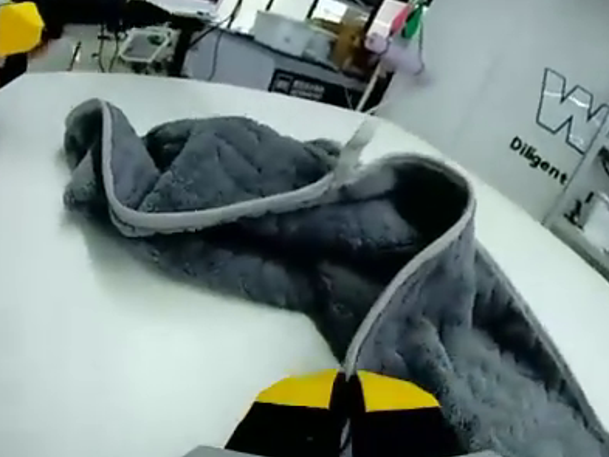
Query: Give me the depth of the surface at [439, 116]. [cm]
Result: 234.6
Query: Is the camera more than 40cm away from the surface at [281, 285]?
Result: No
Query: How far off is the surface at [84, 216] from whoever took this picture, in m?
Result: 0.176
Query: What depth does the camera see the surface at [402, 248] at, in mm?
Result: 190
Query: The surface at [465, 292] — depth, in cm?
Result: 18.0
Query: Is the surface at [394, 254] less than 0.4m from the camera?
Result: Yes
